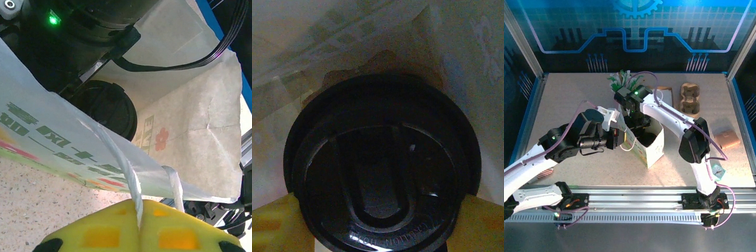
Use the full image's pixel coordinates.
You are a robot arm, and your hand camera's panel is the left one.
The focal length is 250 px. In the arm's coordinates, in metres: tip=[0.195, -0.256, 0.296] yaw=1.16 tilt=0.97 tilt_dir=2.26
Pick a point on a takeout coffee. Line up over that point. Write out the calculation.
Takeout coffee: at (108, 108)
Going straight down, the gripper lands at: (18, 212)
Gap right in the picture ≈ 0.048 m
Gap up in the picture ≈ 0.103 m
Picture right, in the arm's axes = (cos(yaw), sin(yaw)) = (cos(1.16), sin(1.16)) = (0.399, 0.917)
Picture up, in the arm's axes = (-sin(yaw), cos(yaw)) = (-0.917, 0.399)
Move = gap right × picture right + gap up × picture up = 0.048 × (0.399, 0.917) + 0.103 × (-0.917, 0.399) = (-0.075, 0.085) m
New position = tip + move = (0.195, -0.256) + (-0.075, 0.085) = (0.120, -0.171) m
Distance to move = √((-0.075)² + 0.085²) = 0.113 m
Lined up to begin with (within 0.02 m)? 0.113 ≥ 0.02, so no
